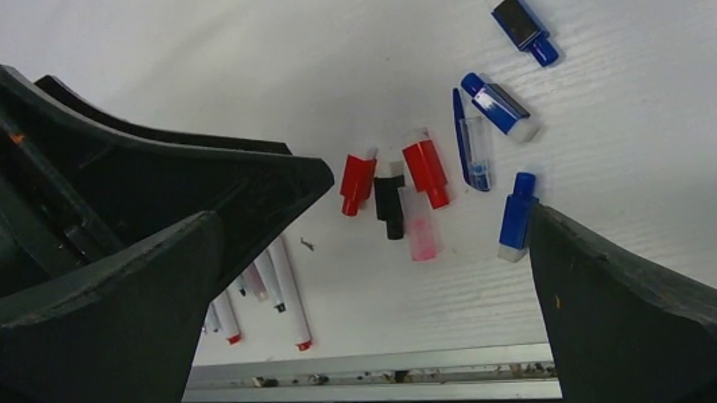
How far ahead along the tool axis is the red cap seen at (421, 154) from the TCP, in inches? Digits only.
3.4

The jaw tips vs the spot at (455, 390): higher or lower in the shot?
higher

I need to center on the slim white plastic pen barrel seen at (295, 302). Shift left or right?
left

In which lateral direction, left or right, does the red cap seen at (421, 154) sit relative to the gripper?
right

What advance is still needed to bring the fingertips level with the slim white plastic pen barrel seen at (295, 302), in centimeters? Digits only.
6.3

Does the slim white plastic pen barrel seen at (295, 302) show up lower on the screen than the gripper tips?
yes

